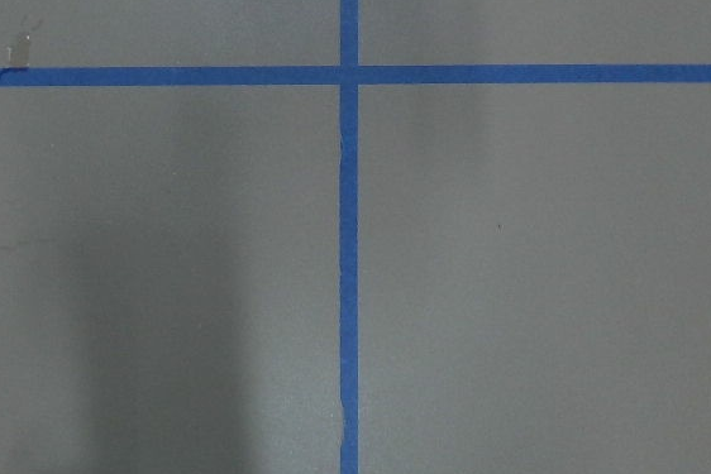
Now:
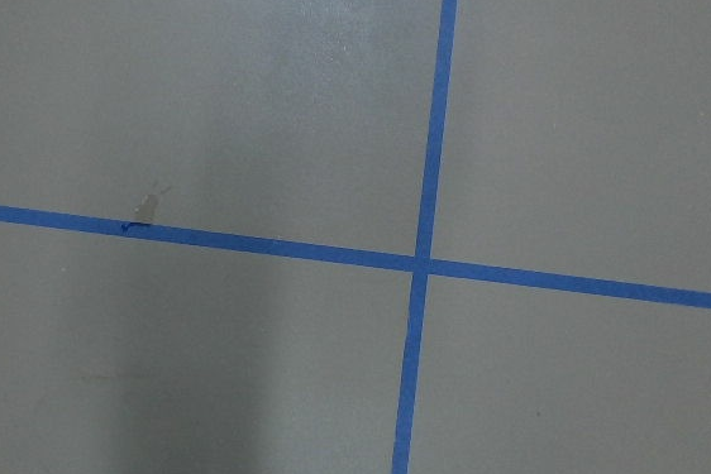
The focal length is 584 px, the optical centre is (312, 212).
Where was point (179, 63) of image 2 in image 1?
out of view
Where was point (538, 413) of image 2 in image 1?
[497, 225]
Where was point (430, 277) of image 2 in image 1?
[361, 87]
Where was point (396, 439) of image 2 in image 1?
[341, 271]
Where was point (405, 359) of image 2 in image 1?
[341, 184]
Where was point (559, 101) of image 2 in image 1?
out of view
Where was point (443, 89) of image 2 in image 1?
out of view
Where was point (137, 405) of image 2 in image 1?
[47, 272]
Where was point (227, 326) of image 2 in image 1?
[133, 173]
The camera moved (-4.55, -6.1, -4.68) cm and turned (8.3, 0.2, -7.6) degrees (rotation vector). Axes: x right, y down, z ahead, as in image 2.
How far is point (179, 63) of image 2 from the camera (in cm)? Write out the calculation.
In image 1: out of view, so can't triangulate
Depth: about 39.3 cm
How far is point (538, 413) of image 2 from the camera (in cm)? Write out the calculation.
In image 1: (497, 225)
Lens distortion: small
With the camera's turn undone = (497, 225) rotated by (-8.3, -0.2, 7.6) degrees = (489, 335)
Parallax in y = 335 - 413 = -78 px
Pixels from centre = 335 - 212 = 123 px
Depth = (focal length * move down - pixels from centre * move ahead) / parallax = (584 * (-6.1) - 123 * (-4.68)) / (-78) = (-3562.4 - (-575.64)) / (-78) = -2986.76 / (-78) = 38.3 cm
